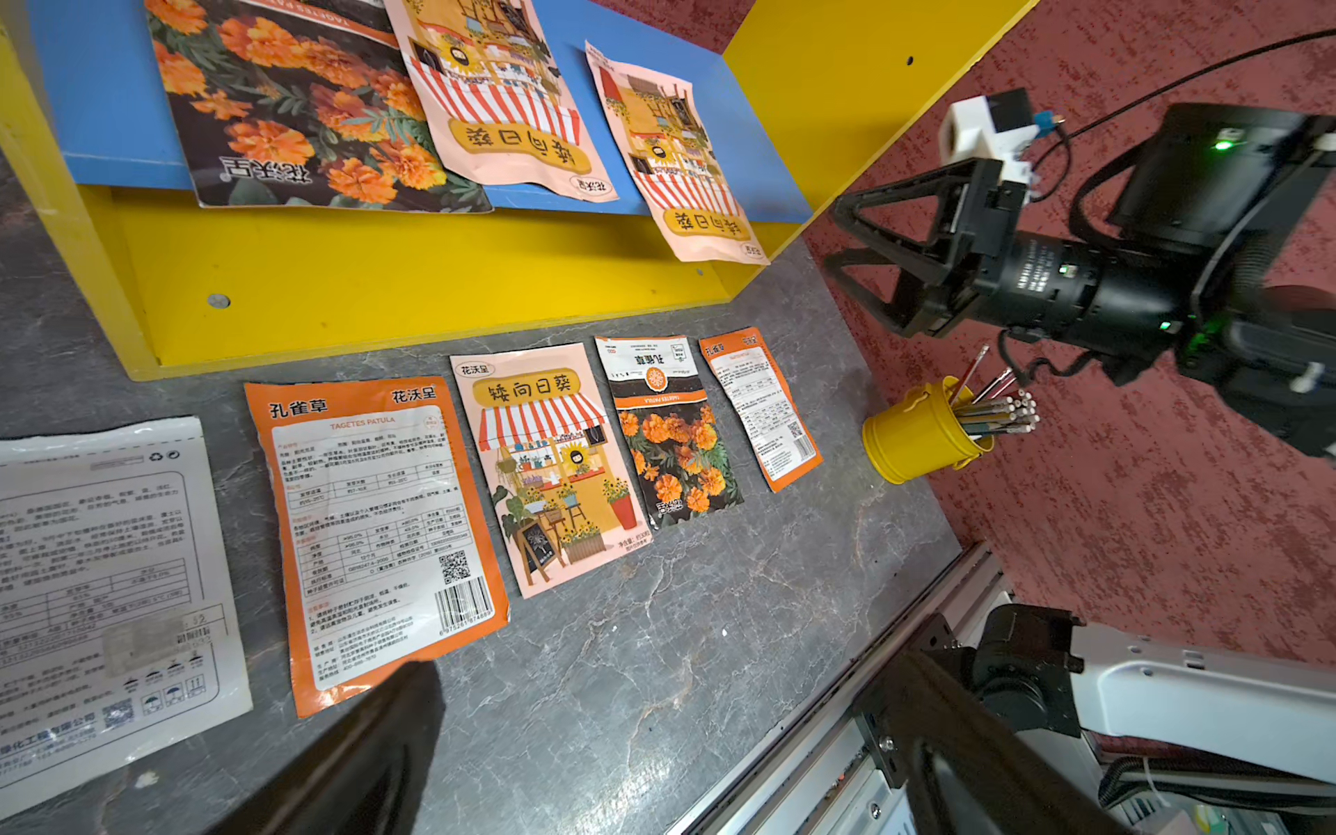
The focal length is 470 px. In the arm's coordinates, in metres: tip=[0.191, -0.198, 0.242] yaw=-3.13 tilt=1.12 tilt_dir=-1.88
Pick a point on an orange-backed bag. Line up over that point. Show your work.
Orange-backed bag: pixel (392, 575)
Going straight down, the gripper lands at: (436, 709)
Error right in the picture ≈ -0.040 m
Error up in the picture ≈ 0.062 m
Picture right, in the arm's axes = (cos(yaw), sin(yaw)) = (cos(-3.13), sin(-3.13)) = (-1.000, -0.012)
Picture up, in the arm's axes = (-sin(yaw), cos(yaw)) = (0.012, -1.000)
Move = error right · picture right + error up · picture up = -0.040 · (-1.000, -0.012) + 0.062 · (0.012, -1.000) = (0.041, -0.062) m
Goal = tip + move = (0.191, -0.198) + (0.041, -0.062) = (0.232, -0.260) m
Length of the move = √(0.041² + (-0.062)²) = 0.074 m
Lined up before the move (within 0.02 m)? 0.074 ≥ 0.02, so no
